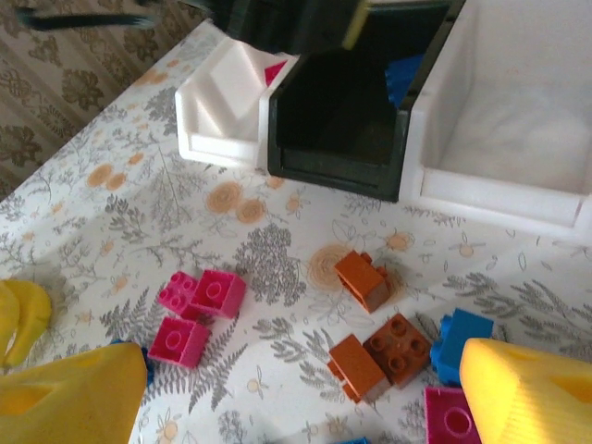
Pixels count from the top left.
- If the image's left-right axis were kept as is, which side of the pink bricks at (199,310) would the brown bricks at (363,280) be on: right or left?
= right
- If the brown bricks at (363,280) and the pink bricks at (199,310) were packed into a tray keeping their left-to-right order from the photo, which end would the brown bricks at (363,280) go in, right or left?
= right
